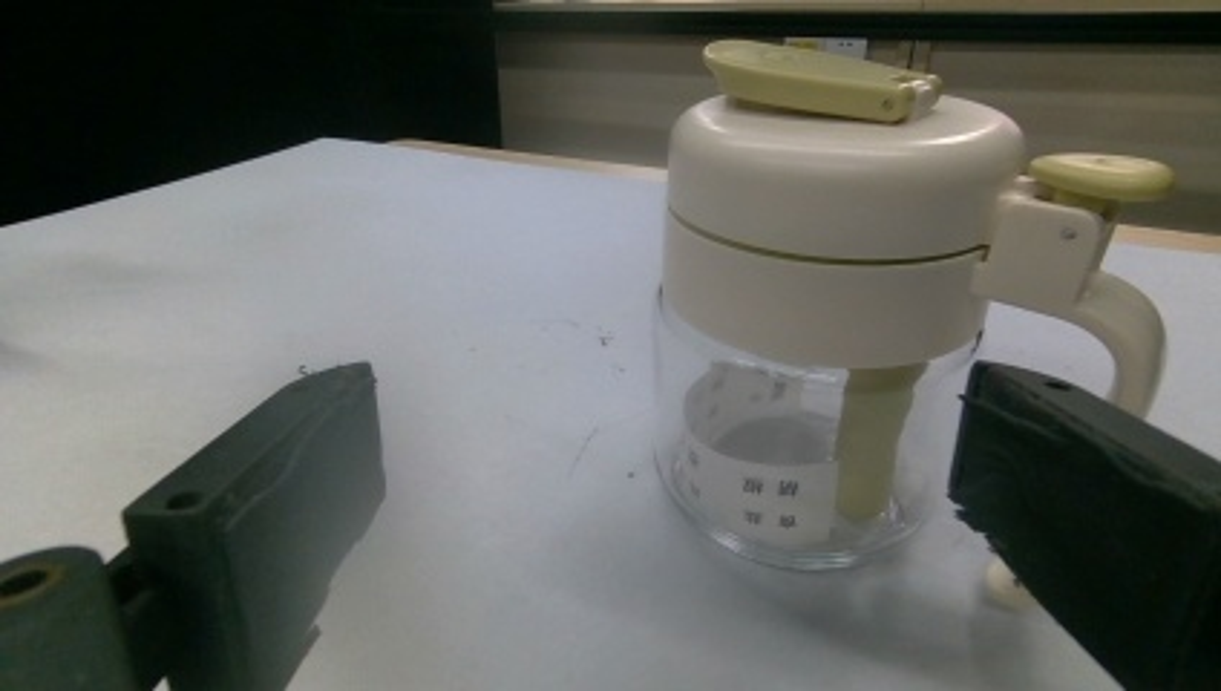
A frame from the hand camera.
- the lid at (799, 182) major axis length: 6.7 cm
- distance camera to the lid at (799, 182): 11.9 cm
